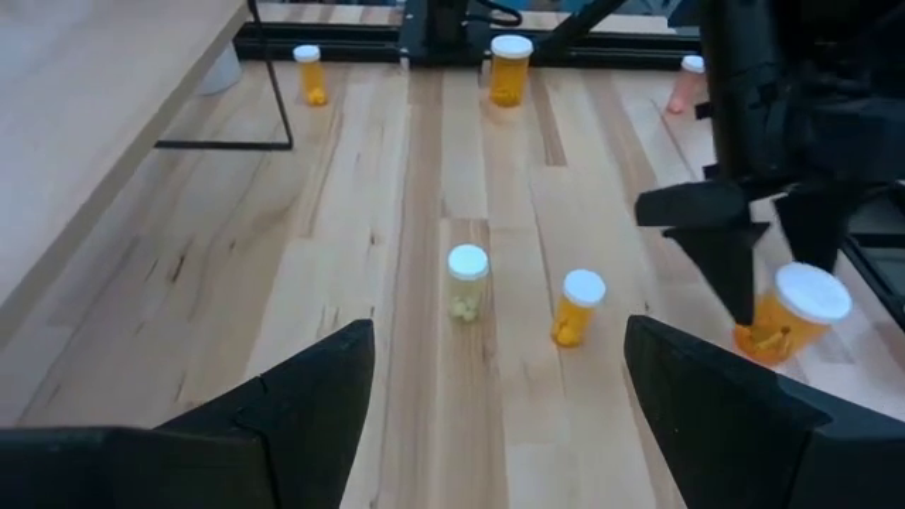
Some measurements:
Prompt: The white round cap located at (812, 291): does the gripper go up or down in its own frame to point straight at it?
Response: down

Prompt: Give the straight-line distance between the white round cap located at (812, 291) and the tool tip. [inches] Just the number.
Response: 11.1

